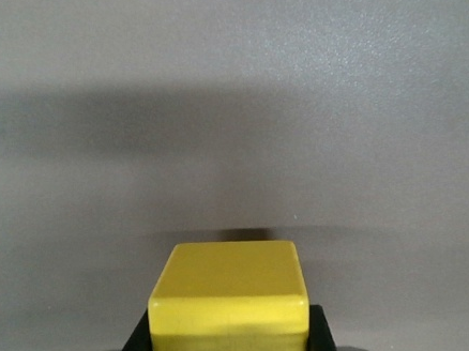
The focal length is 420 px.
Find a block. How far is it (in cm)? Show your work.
Pixel: (229, 302)
Endpoints: (152, 335), (306, 335)
Span in the image = 306 − 152 = 154 px
Physical span ≈ 4.7 cm
Distance from the camera = focal length × physical span ÷ span in the image = 420 × 4.7 ÷ 154 = 12.8 cm
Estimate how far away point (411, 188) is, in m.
0.181
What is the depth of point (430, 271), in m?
0.190
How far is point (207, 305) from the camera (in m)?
0.126
